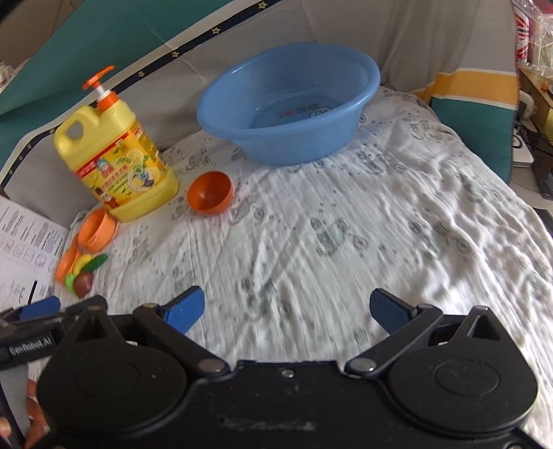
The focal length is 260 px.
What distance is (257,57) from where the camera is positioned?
15.61 inches

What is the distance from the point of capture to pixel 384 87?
43.2 centimetres

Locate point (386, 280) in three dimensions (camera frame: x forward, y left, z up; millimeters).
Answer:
(226, -94, -49)

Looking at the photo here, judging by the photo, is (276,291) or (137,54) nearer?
(276,291)

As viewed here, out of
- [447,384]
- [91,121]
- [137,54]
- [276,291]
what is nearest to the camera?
[447,384]

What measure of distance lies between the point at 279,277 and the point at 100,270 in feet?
1.138

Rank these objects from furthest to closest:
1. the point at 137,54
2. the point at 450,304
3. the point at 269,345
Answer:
the point at 137,54, the point at 269,345, the point at 450,304

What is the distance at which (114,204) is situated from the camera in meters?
0.384

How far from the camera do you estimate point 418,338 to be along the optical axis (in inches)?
2.58

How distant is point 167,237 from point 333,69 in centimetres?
38.6

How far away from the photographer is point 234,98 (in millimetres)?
410

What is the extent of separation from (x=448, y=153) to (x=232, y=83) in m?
0.370

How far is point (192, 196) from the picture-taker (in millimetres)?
342

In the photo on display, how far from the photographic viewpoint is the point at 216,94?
1.242 feet

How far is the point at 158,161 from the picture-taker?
38.0 centimetres

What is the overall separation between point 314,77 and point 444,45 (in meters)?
0.269

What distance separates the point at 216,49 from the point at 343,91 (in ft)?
0.814

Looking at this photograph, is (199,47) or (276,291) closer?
(276,291)

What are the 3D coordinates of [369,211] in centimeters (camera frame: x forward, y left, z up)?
(27.7, -9.3, 1.9)

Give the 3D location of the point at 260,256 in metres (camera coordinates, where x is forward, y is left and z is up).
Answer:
(0.290, 0.029, -0.032)

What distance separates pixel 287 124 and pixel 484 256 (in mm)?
250

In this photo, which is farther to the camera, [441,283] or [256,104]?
[256,104]

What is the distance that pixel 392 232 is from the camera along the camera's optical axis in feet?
0.828
